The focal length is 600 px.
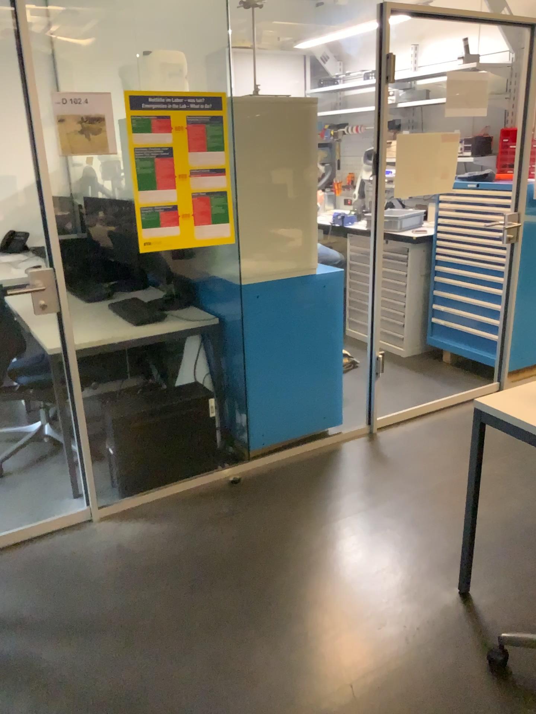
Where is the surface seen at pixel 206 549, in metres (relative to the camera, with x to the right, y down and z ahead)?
(-0.24, 0.79, 2.36)

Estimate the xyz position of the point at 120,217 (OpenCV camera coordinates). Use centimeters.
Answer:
(-57, -52, 234)

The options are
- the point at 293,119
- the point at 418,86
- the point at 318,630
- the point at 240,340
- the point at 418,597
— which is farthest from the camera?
the point at 418,86

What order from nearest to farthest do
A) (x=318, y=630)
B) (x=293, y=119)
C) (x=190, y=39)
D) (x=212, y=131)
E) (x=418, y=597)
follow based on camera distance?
1. (x=318, y=630)
2. (x=418, y=597)
3. (x=190, y=39)
4. (x=212, y=131)
5. (x=293, y=119)

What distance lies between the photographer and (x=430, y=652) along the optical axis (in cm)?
184

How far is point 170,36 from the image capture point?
7.29 feet

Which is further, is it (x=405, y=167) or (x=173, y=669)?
(x=405, y=167)

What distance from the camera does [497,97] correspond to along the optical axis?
413 centimetres

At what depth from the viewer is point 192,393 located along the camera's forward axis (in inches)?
110

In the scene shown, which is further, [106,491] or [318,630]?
[106,491]

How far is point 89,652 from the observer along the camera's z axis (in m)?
1.89

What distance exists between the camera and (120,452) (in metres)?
2.68

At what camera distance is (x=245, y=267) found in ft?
8.95

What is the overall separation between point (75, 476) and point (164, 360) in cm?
138

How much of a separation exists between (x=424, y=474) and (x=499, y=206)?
1.82 meters

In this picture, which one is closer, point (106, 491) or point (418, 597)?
point (418, 597)

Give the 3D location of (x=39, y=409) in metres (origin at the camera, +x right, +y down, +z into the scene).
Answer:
(-1.34, 0.36, 3.52)

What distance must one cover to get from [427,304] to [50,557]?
3046mm

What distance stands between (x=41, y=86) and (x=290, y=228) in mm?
1176

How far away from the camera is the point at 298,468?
9.65 ft

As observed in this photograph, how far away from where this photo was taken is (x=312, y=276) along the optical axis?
2916mm

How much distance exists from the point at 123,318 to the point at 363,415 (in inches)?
57.2

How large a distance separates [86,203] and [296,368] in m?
1.28
